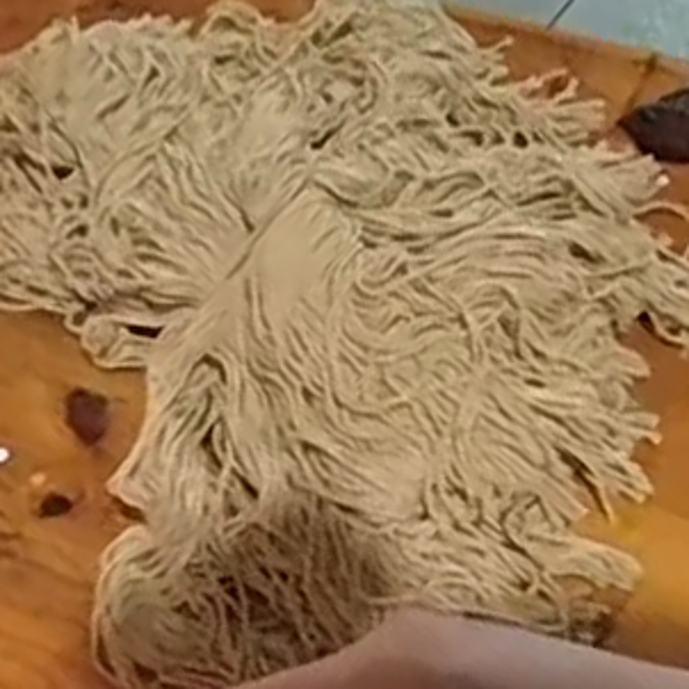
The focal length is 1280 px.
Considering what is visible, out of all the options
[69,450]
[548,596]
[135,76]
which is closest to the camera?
[548,596]

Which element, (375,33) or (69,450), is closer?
(69,450)

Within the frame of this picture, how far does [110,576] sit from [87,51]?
0.241 metres

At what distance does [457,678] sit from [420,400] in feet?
0.683

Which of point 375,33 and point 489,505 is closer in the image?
point 489,505

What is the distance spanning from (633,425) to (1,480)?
0.780 feet

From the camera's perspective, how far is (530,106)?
599mm

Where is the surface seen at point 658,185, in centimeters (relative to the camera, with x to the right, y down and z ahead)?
(13.8, -7.0, 56.1)

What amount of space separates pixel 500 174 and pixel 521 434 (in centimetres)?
11.6

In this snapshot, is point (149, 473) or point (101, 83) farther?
point (101, 83)

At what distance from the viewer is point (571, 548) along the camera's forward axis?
436 millimetres

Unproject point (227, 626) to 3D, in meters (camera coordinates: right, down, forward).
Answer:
(-0.040, 0.096, 0.434)

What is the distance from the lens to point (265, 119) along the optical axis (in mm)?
531

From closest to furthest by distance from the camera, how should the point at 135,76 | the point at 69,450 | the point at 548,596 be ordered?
the point at 548,596 → the point at 69,450 → the point at 135,76

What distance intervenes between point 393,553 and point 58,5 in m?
0.389

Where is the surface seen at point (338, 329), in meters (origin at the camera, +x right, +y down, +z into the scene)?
(-0.002, -0.005, 0.458)

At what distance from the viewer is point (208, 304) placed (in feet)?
1.599

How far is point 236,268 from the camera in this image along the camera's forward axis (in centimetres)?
48.7

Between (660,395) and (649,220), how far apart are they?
0.323ft

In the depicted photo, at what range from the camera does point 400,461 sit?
0.436 meters

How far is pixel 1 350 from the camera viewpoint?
21.05 inches

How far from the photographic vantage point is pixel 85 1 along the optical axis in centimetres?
68.9

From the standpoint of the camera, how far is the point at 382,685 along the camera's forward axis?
0.237 metres
